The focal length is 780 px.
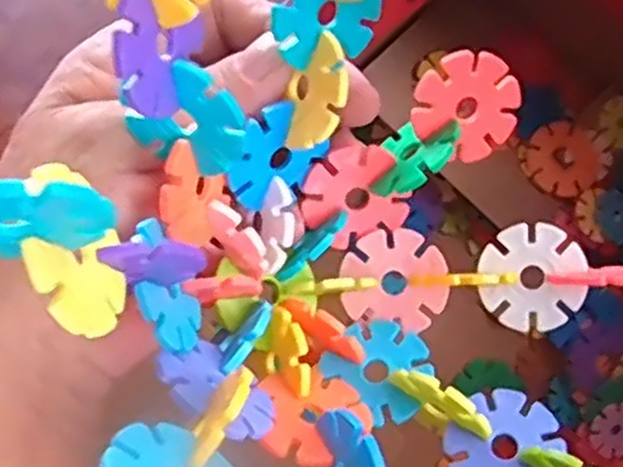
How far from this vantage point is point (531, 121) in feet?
1.405

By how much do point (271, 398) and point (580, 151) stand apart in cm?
29.6

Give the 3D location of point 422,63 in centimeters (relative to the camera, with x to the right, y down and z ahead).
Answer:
(6.4, -9.5, 43.5)

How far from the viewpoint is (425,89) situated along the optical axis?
218 millimetres

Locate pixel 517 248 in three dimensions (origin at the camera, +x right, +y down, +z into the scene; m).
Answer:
(0.061, 0.005, 0.223)

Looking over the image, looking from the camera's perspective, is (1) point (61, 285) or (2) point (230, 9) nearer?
(1) point (61, 285)

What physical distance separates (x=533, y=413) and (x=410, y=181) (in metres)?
0.073

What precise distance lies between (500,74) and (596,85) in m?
0.269

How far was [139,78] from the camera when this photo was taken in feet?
0.550

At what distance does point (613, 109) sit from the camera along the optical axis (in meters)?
0.445

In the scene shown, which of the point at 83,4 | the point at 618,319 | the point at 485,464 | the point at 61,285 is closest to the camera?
the point at 61,285

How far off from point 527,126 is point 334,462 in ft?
0.945

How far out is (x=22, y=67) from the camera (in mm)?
554

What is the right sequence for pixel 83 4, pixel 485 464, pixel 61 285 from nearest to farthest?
pixel 61 285 → pixel 485 464 → pixel 83 4

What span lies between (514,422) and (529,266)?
0.151 ft

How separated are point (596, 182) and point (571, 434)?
0.145 metres

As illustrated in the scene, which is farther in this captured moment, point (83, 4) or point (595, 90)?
point (83, 4)

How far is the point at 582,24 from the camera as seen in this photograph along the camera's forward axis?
42.2 centimetres

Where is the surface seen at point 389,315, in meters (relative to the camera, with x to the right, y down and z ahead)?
(0.024, 0.024, 0.228)

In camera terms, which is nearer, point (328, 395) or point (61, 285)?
point (61, 285)

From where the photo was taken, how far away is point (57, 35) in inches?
21.91

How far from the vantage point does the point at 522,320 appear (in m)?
0.222

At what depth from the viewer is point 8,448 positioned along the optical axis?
201mm
